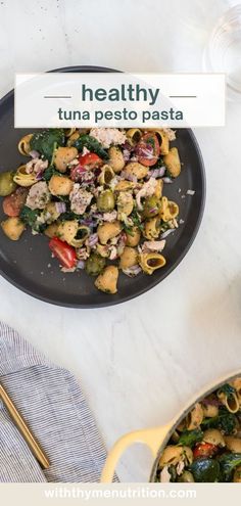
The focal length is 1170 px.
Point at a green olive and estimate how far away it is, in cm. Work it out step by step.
Location: (205, 470)
Opposite edges: (190, 467), (219, 472)
Size in the image = √((219 - 190)² + (472 - 467)²) = 29 px
Physical size ≈ 2.8 cm
Depth = focal length × physical size / size in the image = 1170 × 2.8 / 29 = 113.0 cm
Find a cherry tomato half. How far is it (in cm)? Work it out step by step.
Location: (148, 149)
Opposite edges: (146, 166), (150, 133)
Size in the image = √((150 - 146)² + (166 - 133)²) = 33 px
Physical size ≈ 3.2 cm
Depth = focal length × physical size / size in the image = 1170 × 3.2 / 33 = 113.5 cm
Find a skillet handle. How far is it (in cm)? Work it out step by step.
Location: (130, 440)
Opposite edges: (101, 474), (171, 423)
Size in the image = √((171 - 101)² + (474 - 423)²) = 87 px
Physical size ≈ 7.7 cm
Depth = focal length × physical size / size in the image = 1170 × 7.7 / 87 = 103.6 cm
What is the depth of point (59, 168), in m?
1.127
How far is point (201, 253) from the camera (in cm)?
117.3
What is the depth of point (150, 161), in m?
1.134
